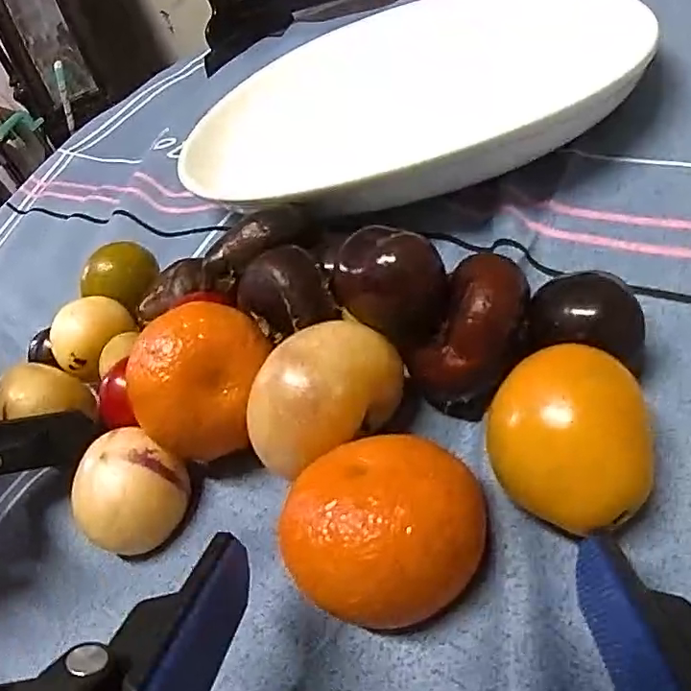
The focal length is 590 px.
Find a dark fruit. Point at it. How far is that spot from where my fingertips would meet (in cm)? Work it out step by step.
Where the fingertips would meet: at (420, 551), depth ≈ 12.9 cm
Dark fruit: at (590, 310), depth ≈ 13.8 cm
Ahead = object depth − fingertip depth = 13.8 − 12.9 = 0.9 cm
Right of the fingertips ≈ 4.1 cm
Down from the fingertips ≈ -5.5 cm
Straight-line distance = √(ahead² + right² + down²) = √(0.9² + 4.1² + (-5.5)²) = 6.9 cm
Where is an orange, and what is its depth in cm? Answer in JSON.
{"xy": [382, 526], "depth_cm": 11.1}
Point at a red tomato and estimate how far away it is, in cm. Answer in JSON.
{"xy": [115, 409], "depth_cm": 18.1}
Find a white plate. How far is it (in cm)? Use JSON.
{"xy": [424, 97], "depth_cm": 29.4}
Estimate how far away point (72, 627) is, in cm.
15.0
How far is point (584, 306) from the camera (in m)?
0.14
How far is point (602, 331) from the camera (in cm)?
13.6
